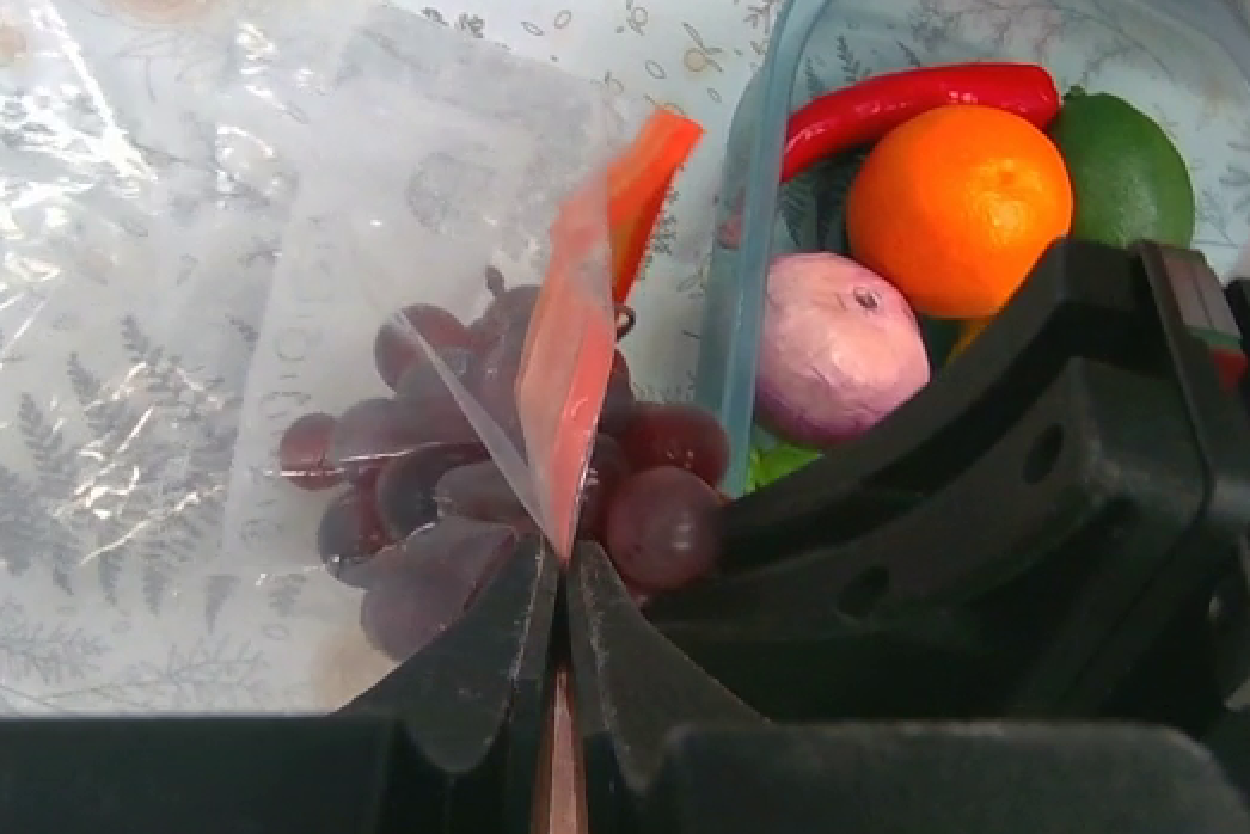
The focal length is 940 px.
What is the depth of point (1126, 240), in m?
0.352
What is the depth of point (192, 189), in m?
0.290
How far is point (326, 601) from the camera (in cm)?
31.4
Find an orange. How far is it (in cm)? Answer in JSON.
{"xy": [961, 189], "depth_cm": 31.2}
